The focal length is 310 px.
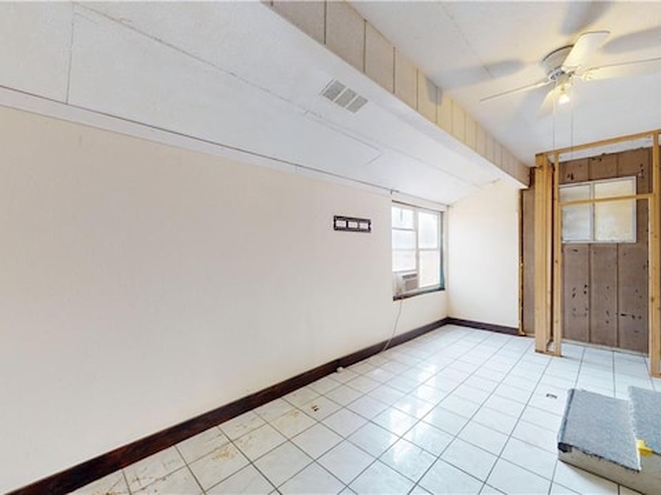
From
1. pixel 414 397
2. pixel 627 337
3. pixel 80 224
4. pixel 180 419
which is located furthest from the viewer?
pixel 627 337

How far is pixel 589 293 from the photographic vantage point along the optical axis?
164 inches

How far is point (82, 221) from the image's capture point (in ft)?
6.44

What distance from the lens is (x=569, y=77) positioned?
2.02m

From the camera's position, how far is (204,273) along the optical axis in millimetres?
2503

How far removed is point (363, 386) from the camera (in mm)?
3087

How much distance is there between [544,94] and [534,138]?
114cm

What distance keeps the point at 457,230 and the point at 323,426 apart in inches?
160

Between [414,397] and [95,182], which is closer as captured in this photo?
[95,182]

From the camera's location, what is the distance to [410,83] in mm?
2105

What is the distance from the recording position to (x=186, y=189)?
2.41 meters

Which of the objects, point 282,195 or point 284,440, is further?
point 282,195

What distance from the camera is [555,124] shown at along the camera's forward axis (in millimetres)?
3068

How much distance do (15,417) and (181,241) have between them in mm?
1281

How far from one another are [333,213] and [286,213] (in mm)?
645

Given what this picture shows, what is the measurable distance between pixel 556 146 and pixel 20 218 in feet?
16.5

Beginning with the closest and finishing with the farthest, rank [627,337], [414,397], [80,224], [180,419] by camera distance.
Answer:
[80,224]
[180,419]
[414,397]
[627,337]

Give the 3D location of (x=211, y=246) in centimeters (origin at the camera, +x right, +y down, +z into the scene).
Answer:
(-94, -1, 254)

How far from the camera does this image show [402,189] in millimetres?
4296

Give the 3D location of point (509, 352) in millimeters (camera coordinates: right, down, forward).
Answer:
(2416, 1404, 3960)

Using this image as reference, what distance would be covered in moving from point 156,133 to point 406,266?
145 inches

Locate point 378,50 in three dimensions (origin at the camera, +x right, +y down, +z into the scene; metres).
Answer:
(0.30, -1.19, 1.84)

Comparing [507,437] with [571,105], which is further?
[571,105]
